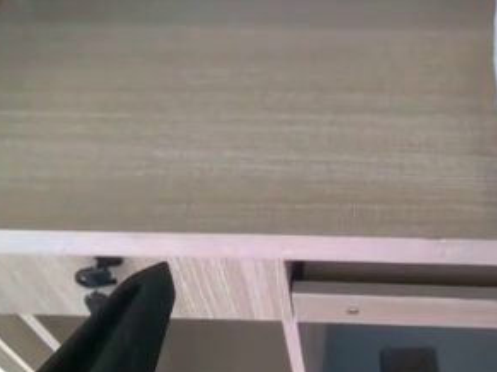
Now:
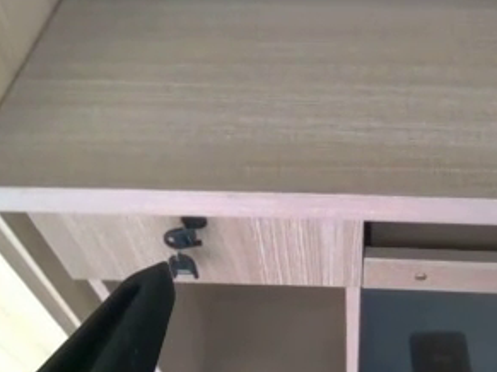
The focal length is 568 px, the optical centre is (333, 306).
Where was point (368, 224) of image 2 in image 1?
[289, 261]
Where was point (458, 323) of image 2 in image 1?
[429, 339]
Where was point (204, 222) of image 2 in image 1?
[119, 261]
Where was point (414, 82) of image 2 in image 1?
[340, 111]
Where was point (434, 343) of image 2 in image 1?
[403, 360]
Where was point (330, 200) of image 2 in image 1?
[240, 240]
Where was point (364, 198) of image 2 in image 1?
[276, 238]
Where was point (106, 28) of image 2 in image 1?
[28, 55]
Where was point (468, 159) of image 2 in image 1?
[389, 194]
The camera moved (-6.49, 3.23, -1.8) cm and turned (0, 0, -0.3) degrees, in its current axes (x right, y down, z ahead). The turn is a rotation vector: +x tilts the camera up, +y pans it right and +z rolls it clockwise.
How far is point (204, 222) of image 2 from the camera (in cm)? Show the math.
Same point in image 1: (119, 261)
Lens distortion: small
With the camera's turn undone = (119, 261) rotated by (0, 0, 0.3) degrees = (119, 260)
Shift in x = 119 - 204 = -85 px
Pixels from centre = 119 - 333 = -214 px
Depth = (focal length * move right - pixels from centre * move ahead) / shift = (568 * (-6.49) - (-214) * (-1.8)) / (-85) = (-3686.32 - 385.2) / (-85) = -4071.52 / (-85) = 47.9 cm
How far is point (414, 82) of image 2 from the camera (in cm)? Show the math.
Same point in image 1: (340, 111)
Lens distortion: small
With the camera's turn undone = (340, 111) rotated by (0, 0, 0.3) degrees = (341, 111)
Shift in x = 341 - 414 = -73 px
Pixels from centre = 341 - 333 = 8 px
Depth = (focal length * move right - pixels from centre * move ahead) / shift = (568 * (-6.49) - 8 * (-1.8)) / (-73) = (-3686.32 - (-14.4)) / (-73) = -3671.92 / (-73) = 50.3 cm
